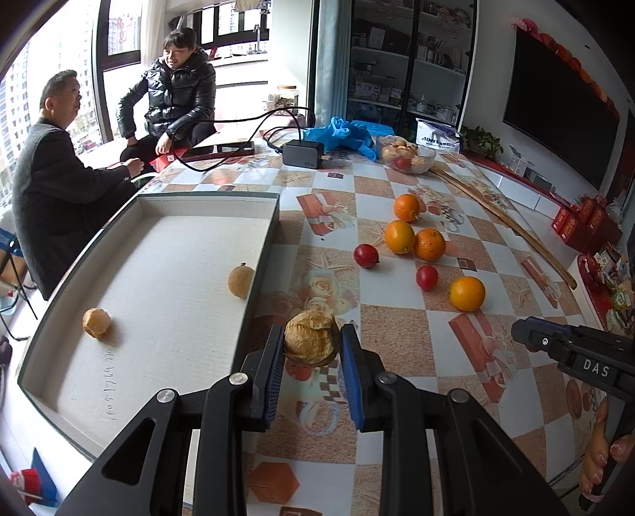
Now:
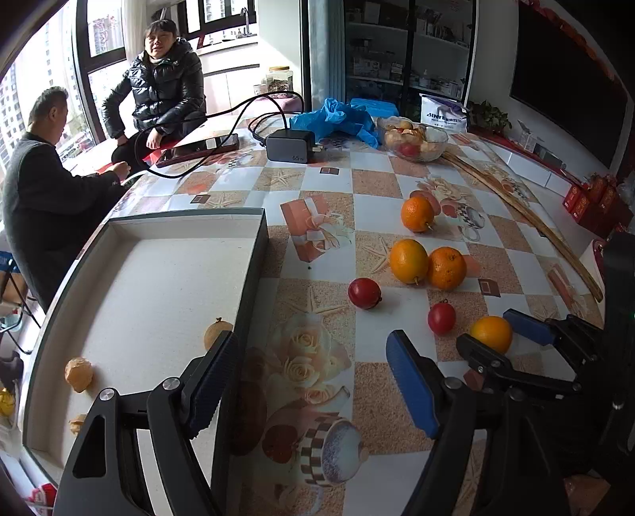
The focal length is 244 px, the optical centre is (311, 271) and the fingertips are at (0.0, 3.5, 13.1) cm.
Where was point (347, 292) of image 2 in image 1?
[352, 255]
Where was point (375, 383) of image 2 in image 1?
[377, 320]
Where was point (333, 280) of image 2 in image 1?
[341, 249]
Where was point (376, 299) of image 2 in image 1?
[375, 259]
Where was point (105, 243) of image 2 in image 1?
[131, 216]
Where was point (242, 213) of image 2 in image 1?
[264, 197]
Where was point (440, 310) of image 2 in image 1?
[425, 270]
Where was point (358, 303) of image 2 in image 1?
[362, 262]
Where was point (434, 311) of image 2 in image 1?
[421, 271]
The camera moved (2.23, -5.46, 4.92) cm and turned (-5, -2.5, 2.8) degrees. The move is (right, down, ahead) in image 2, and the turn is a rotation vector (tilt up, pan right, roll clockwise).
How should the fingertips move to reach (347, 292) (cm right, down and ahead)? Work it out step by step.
In image 1: (352, 255)
Lens distortion: small
Without the rotation = (352, 255) rotated by (5, 2.5, -2.8) degrees = (362, 231)
Disparity in y = 231 - 292 = -61 px
Pixels from centre = 231 - 271 = -40 px
Depth = (focal length * move down - pixels from centre * move ahead) / disparity = (244 * (-5.46) - (-40) * 4.92) / (-61) = (-1332.24 - (-196.8)) / (-61) = -1135.44 / (-61) = 18.6 cm
Right of the camera = (x - centre x) * depth / focal length = (347 - 311) * 18.6 / 244 = 2.7 cm
Down from the camera = (y - centre y) * depth / focal length = (292 - 271) * 18.6 / 244 = 1.6 cm
From the fingertips = (right, down, depth) - fingertips = (2.7, 1.6, 18.6) - (0.0, 3.5, 13.1) = (2.7, -1.9, 5.5) cm
If I closed now, would that point be between the fingertips? no
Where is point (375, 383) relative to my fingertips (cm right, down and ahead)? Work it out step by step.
In image 1: (377, 320)
Lens distortion: too large to triangulate
Depth by eye: about 14.8 cm
Right of the camera: about 4.3 cm
Down from the camera: about 7.5 cm
From the fingertips = (right, down, depth) - fingertips = (4.3, 7.5, 14.8) - (0.0, 3.5, 13.1) = (4.3, 4.0, 1.7) cm
If I closed now, would that point be between the fingertips? no
